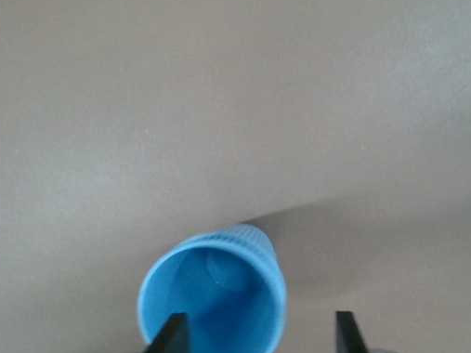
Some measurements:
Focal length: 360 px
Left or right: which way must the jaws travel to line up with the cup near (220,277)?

Left

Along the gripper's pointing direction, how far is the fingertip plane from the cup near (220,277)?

14.9 cm

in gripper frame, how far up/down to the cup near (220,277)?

Down by 2.9 cm

